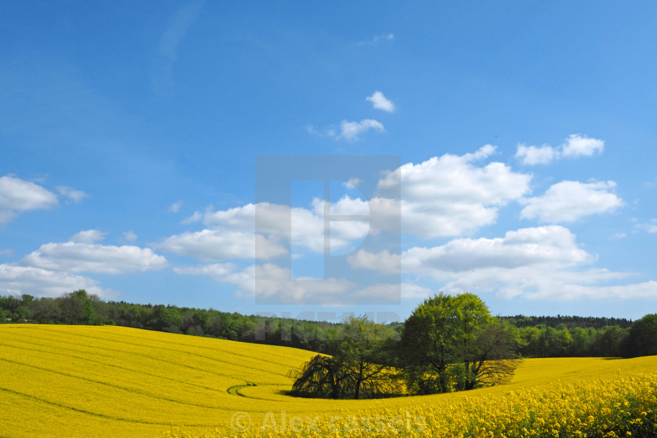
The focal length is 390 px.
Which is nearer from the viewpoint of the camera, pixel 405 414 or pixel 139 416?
pixel 405 414

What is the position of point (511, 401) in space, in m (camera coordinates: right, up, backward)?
(6.33, -6.30, -13.55)

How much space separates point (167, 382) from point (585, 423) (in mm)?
34705

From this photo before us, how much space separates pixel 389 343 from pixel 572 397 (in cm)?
2972

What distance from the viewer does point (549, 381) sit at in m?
26.3

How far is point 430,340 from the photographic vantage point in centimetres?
3794

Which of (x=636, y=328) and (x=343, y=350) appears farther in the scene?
(x=636, y=328)

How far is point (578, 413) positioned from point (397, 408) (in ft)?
19.5

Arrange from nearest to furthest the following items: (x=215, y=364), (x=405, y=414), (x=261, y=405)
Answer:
(x=405, y=414), (x=261, y=405), (x=215, y=364)

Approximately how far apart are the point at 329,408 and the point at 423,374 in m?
15.1

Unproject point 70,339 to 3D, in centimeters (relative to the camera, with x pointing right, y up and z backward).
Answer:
(-3329, -1549, -5053)

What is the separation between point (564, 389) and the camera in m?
15.2

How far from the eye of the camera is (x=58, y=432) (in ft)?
68.2

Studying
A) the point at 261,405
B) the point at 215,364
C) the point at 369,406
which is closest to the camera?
the point at 369,406

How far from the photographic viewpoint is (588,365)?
48188 mm

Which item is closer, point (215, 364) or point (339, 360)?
point (339, 360)

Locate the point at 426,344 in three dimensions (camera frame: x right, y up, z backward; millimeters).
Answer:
(9528, -12173, -38031)

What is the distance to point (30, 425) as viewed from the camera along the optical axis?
70.6ft

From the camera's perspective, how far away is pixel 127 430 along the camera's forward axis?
2128cm

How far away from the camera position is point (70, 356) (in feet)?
131

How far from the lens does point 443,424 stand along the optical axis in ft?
36.1

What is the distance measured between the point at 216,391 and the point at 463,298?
25493mm

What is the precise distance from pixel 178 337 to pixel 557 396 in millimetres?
64973
